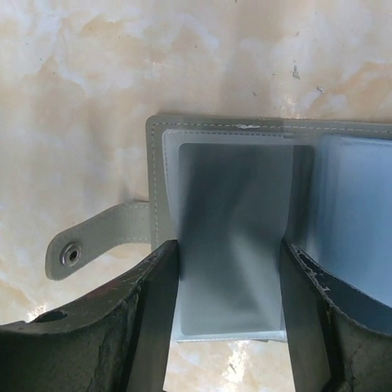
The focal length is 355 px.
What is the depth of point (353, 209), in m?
0.13
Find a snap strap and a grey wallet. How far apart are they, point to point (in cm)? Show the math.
Snap strap: at (92, 241), depth ≈ 16.2 cm
Grey wallet: at (350, 131), depth ≈ 13.8 cm
Gap in the image plane ≈ 12.0 cm
Depth gap = 16.2 - 13.8 = 2.4 cm
Total distance = √(gap in the image plane² + depth gap²) = √(12.0² + 2.4²) = 12.2 cm
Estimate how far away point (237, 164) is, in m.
0.14
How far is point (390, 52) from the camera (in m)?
0.13
